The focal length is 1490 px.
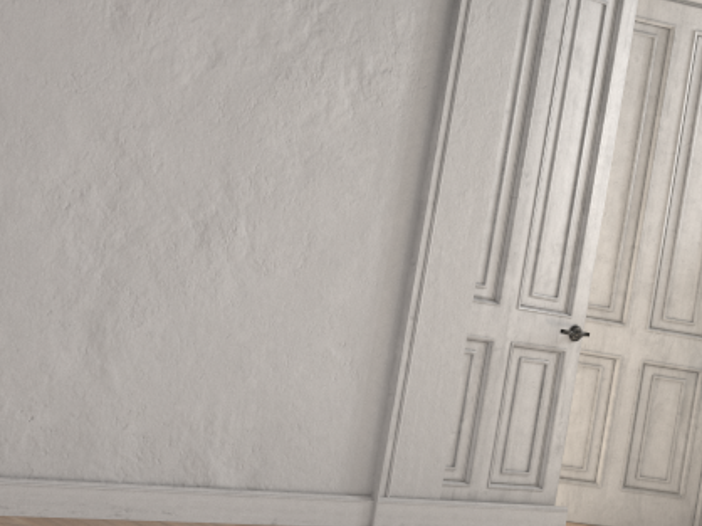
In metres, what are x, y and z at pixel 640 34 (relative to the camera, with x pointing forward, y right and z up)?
(7.82, 1.53, 1.21)

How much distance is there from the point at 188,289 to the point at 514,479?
2.12m

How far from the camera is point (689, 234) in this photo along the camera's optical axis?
794 cm

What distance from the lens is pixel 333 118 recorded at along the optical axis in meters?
6.26

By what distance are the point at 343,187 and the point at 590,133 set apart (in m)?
1.55

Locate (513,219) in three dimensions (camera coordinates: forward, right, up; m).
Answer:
(6.97, 0.76, 0.20)

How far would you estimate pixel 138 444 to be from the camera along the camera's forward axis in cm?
583

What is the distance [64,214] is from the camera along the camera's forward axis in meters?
5.55

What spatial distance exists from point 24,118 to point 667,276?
12.6ft

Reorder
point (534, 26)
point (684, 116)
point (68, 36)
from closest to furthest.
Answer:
point (68, 36)
point (534, 26)
point (684, 116)

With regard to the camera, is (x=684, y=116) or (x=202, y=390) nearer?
(x=202, y=390)

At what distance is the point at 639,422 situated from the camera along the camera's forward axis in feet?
25.9

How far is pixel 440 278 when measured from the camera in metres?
6.70

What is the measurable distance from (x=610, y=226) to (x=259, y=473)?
261 cm

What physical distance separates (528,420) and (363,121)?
179cm

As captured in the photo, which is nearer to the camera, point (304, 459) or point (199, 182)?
point (199, 182)

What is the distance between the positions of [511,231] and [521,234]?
0.23 ft

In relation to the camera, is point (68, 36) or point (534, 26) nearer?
point (68, 36)

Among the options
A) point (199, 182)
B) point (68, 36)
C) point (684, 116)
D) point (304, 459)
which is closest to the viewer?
point (68, 36)

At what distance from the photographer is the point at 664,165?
7865mm

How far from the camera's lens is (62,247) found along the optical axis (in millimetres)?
5558

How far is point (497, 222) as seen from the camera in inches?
273

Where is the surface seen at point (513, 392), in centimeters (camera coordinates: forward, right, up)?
(710, 77, -62)
